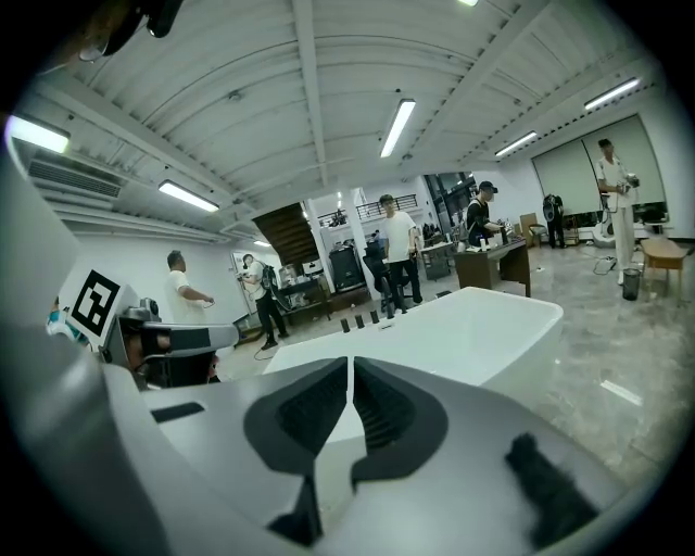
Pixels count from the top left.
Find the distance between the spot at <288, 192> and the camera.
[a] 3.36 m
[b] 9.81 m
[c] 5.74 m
a
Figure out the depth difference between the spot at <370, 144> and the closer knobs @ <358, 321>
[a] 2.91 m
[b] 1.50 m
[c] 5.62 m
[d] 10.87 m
b
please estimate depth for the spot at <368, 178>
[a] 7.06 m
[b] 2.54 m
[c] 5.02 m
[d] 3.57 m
d
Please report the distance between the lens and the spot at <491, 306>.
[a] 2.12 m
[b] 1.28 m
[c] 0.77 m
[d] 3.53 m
c
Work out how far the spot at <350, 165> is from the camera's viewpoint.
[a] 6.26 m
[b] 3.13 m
b
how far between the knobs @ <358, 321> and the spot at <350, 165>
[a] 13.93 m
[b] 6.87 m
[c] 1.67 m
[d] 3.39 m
d
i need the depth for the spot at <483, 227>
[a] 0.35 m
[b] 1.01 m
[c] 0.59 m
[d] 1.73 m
d
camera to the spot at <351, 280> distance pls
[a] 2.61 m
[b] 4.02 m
b
